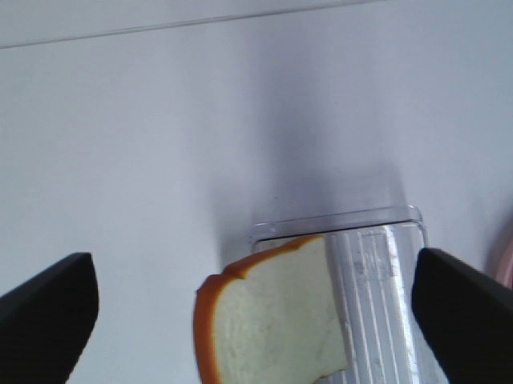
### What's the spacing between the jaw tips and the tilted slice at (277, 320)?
6.7 inches

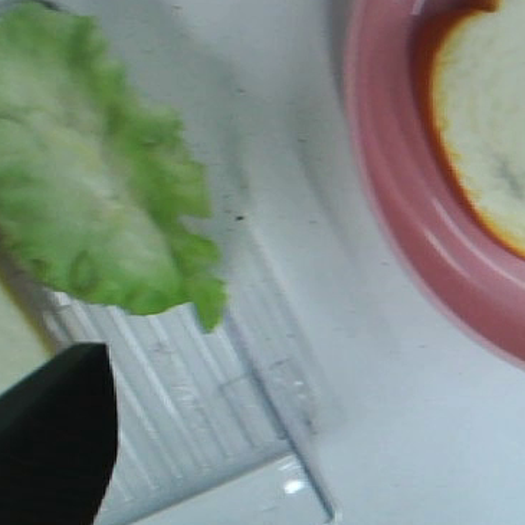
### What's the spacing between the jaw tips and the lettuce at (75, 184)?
6.0 inches

